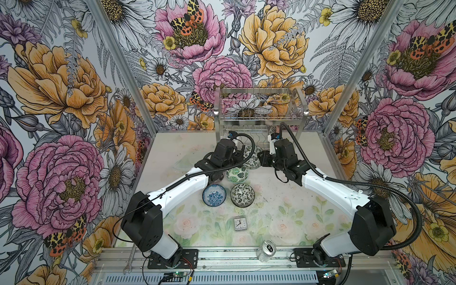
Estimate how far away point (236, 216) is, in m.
0.87
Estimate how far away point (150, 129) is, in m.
1.20
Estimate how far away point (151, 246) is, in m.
0.46
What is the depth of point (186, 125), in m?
1.23
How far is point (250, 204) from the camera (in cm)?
85.0
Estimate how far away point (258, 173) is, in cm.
102.8
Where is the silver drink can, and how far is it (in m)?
(268, 247), 0.657 m
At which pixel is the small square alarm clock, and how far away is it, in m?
(239, 222), 0.831 m
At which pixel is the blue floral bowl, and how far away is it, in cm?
(213, 195), 92.3 cm
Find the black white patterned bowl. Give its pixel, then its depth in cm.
(242, 195), 90.4 cm
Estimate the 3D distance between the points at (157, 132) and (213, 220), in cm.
72.5
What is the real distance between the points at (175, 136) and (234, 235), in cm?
72.7
